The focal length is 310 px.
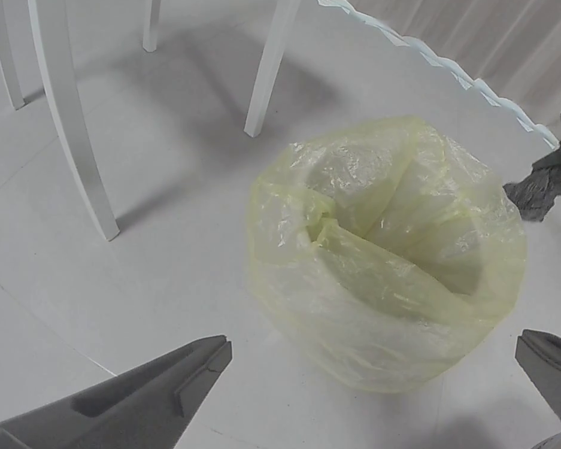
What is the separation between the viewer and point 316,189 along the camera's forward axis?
296 mm

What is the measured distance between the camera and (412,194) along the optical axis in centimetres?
36.4

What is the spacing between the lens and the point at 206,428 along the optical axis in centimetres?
37.0

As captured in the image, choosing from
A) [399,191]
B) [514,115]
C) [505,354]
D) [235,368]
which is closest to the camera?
[399,191]

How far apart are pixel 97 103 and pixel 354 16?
1.156m

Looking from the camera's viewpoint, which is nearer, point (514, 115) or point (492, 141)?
point (492, 141)

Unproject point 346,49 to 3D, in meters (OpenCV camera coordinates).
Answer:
(0.211, -0.613, 0.976)

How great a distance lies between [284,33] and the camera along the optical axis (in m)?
0.448

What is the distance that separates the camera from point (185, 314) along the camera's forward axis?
44.2 cm

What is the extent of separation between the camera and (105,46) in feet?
2.217

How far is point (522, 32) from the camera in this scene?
0.889 meters

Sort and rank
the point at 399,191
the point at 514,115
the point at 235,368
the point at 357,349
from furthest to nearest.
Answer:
the point at 514,115 → the point at 235,368 → the point at 399,191 → the point at 357,349

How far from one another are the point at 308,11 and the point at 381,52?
35.0 centimetres

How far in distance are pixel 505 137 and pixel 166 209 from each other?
3.964 feet

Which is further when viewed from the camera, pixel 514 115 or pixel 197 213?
pixel 514 115

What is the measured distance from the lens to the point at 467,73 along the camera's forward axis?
115.3 centimetres

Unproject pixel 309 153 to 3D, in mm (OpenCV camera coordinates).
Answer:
(28, -70, 305)

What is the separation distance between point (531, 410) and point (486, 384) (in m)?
0.137

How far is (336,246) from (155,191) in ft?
1.272

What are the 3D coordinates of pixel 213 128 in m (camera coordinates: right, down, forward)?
(-0.141, -0.191, 0.627)

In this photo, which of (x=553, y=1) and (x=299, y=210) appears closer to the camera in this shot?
(x=299, y=210)

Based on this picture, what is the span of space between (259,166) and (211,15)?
0.628m

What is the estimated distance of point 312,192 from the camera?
28.0 cm
